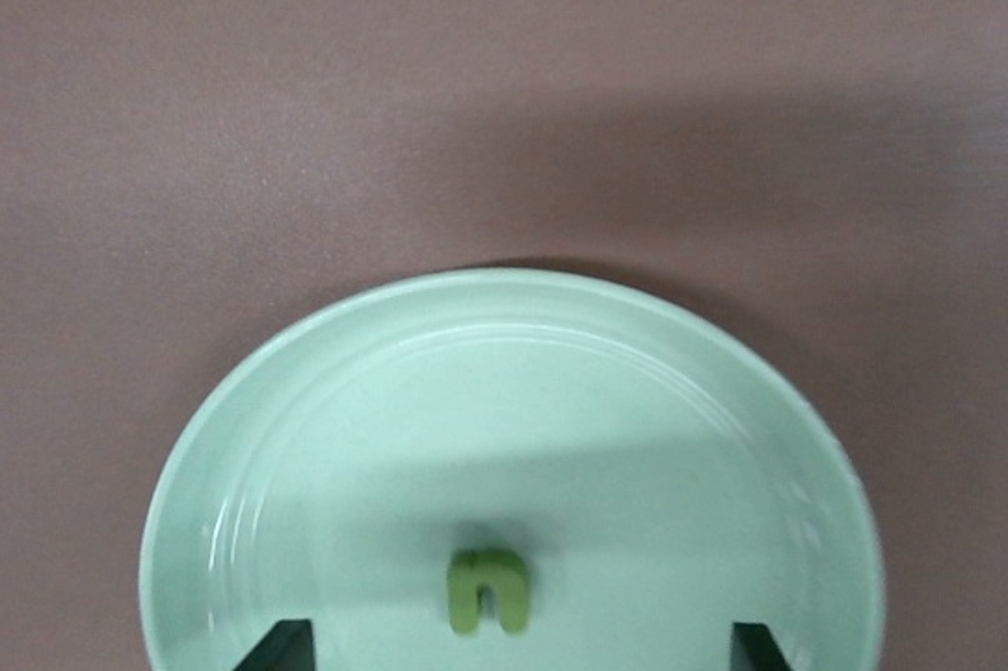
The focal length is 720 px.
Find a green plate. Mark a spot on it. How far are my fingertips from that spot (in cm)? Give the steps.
Where the fingertips would meet: pixel (522, 665), depth ≈ 16.4 cm
Green plate: pixel (711, 421), depth ≈ 19.9 cm
Forward = object depth - fingertip depth = 19.9 - 16.4 = 3.5 cm
Right of the fingertips ≈ 5.0 cm
Down from the fingertips ≈ -5.4 cm
Distance = sqrt(forward^2 + right^2 + down^2) = sqrt(3.5^2 + 5.0^2 + (-5.4)^2) = 8.1 cm
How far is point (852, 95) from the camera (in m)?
0.181
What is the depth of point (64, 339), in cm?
19.9
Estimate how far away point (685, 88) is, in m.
0.180
